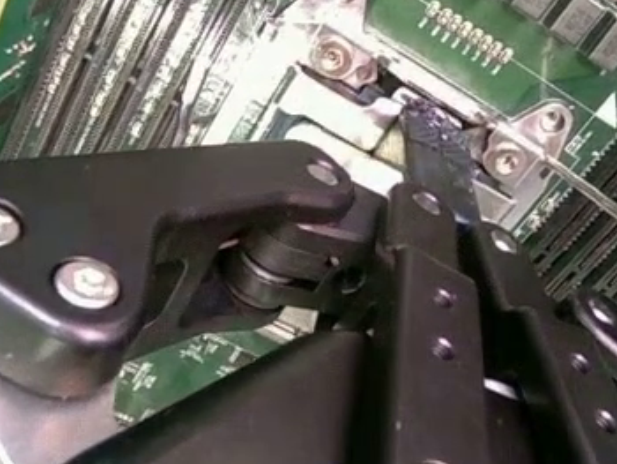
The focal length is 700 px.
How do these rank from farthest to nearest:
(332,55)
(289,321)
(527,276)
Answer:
(289,321) > (332,55) > (527,276)

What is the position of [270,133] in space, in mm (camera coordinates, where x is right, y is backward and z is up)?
(-8, -161, 23)

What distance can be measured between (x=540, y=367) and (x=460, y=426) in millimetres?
23

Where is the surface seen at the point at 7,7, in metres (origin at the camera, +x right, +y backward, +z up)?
(-0.051, -0.122, 0.038)

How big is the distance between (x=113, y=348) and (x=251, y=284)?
0.044 m

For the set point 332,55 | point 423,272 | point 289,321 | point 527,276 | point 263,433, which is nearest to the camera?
point 263,433

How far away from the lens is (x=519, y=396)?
9.2 cm

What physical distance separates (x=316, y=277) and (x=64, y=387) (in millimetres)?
50

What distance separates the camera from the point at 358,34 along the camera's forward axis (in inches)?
5.76

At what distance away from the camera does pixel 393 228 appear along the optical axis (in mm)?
108

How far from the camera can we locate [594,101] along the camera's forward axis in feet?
0.499

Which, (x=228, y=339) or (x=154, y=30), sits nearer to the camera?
(x=154, y=30)

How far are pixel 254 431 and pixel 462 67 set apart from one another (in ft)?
0.347

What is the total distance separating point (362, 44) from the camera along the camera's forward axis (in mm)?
147

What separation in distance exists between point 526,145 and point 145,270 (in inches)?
4.11

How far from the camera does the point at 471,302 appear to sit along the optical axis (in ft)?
0.311

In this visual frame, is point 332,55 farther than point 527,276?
Yes

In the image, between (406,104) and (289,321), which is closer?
(406,104)

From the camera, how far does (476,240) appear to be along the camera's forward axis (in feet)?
0.395

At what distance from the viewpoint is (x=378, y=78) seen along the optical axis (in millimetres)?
153

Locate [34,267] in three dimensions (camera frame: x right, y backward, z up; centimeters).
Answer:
(-2.7, -7.1, -0.3)

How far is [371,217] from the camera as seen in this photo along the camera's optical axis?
11.9cm

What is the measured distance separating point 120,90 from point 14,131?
1.05 inches
